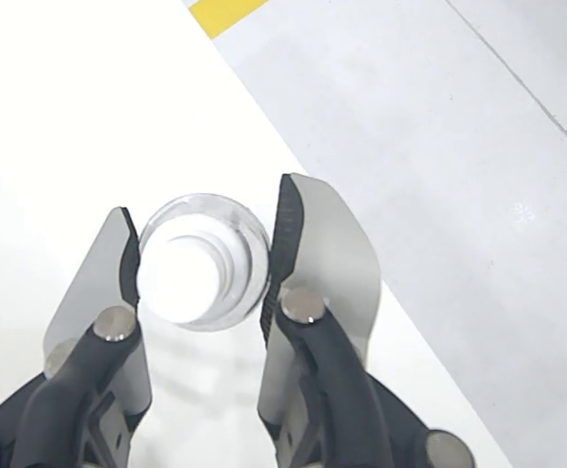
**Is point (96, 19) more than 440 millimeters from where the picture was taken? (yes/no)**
No

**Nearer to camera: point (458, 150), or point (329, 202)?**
Point (329, 202)

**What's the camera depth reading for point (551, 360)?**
825 millimeters

